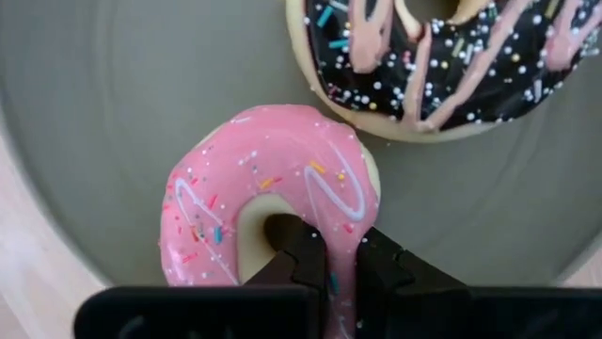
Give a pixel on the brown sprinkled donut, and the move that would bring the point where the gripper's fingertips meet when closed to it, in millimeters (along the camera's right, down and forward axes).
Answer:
(442, 60), offset (26, -47, -31)

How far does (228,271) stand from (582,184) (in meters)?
0.122

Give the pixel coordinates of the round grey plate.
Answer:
(123,123)

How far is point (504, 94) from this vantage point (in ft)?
0.264

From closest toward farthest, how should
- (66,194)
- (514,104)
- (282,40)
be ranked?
1. (514,104)
2. (282,40)
3. (66,194)

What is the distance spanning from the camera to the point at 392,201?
0.110 metres

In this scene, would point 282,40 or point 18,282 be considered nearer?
point 282,40

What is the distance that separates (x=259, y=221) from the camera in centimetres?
9.4

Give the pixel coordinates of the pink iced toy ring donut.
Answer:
[274, 201]

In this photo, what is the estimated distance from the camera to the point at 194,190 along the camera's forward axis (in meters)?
0.092

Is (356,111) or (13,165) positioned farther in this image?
(13,165)

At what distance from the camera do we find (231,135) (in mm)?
91

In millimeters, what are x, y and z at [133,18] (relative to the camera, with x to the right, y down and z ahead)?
(-60, -54, 106)

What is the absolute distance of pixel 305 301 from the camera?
0.112 ft

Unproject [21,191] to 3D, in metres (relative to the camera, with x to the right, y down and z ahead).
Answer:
(-0.121, 0.009, 0.129)

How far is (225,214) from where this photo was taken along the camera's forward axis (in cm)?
9.1

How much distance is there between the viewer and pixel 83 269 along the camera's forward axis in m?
0.136

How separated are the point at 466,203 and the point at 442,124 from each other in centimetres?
4.2

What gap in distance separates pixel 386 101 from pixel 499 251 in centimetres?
7.3

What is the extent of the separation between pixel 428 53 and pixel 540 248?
0.272 ft
